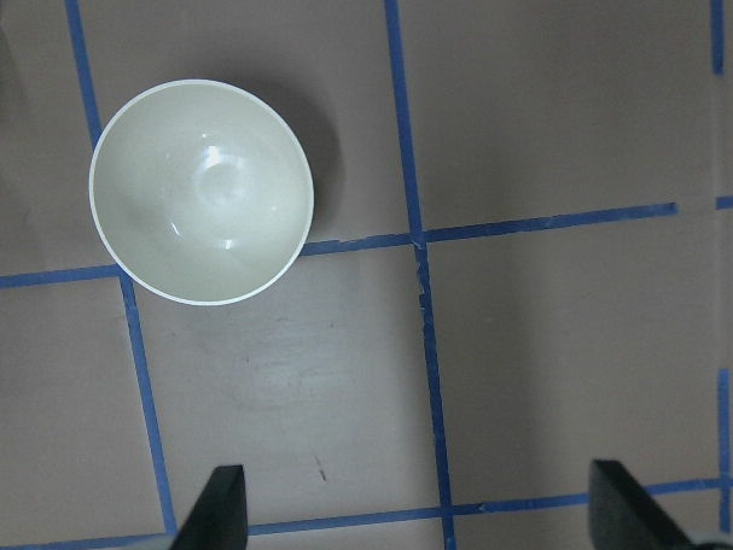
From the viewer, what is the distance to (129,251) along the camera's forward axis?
0.402 m

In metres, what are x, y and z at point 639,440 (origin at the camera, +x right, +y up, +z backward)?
(0.233, -0.142, -0.476)

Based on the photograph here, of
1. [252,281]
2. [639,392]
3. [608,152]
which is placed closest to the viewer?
[252,281]

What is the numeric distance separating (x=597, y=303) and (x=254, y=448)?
31.2 centimetres

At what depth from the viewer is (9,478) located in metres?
0.486

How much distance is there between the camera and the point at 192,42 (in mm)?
430

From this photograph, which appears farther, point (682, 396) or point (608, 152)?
point (682, 396)

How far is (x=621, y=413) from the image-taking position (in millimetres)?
472

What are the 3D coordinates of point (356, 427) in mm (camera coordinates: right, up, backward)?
(-8, -130, -477)

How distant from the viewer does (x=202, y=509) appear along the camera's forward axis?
0.122m

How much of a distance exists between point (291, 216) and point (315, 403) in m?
0.161

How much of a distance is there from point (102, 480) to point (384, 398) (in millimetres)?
255

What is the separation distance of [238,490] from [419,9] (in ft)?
1.272

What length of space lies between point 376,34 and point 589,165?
19.5cm

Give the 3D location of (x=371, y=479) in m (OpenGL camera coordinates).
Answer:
(0.004, -0.177, -0.484)

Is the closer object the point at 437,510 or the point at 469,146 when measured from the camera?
the point at 469,146

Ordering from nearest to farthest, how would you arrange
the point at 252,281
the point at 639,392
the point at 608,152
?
the point at 252,281 < the point at 608,152 < the point at 639,392

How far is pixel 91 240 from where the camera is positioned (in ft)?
1.494

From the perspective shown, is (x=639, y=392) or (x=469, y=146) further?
(x=639, y=392)

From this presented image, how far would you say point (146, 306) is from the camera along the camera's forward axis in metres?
0.464

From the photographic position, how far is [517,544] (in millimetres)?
493

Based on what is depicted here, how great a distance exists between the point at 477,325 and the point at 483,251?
0.061 meters

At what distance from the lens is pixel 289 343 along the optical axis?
46.6 cm
